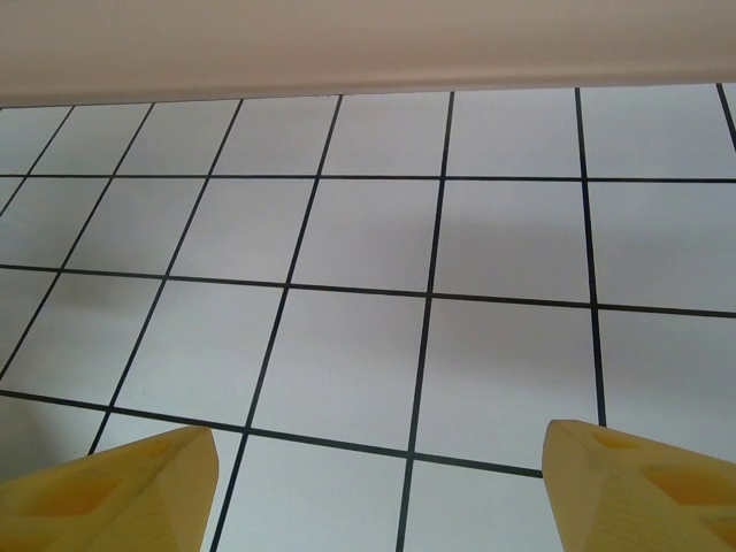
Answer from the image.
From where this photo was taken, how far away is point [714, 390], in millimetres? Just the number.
240
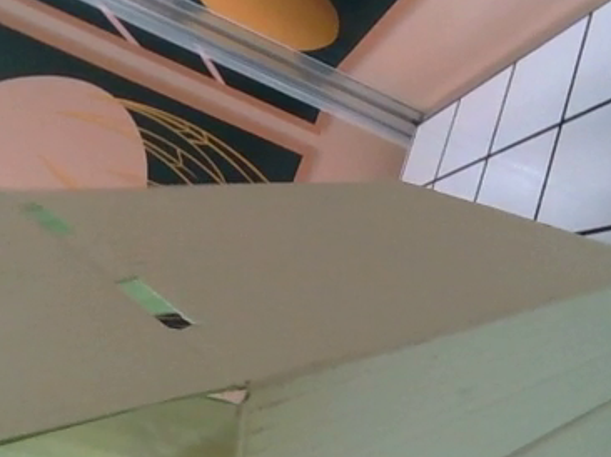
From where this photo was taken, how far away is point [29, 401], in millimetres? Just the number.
75
